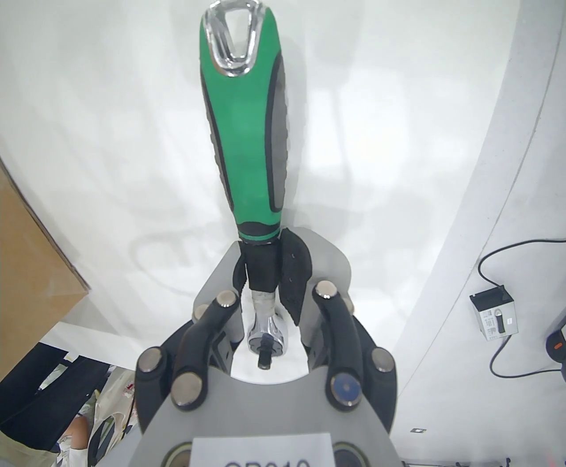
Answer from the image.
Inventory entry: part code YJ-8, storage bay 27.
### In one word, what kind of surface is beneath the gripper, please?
Table

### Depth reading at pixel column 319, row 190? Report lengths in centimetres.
10.5 cm

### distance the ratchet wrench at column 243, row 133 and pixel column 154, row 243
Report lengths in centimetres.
12.0 cm

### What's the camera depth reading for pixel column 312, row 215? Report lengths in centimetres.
11.3 cm

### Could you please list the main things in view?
Gripper, hand tool, small white box

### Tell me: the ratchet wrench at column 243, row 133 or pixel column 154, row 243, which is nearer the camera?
the ratchet wrench at column 243, row 133

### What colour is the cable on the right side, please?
Black

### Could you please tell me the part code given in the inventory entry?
The part code is YJ-8.

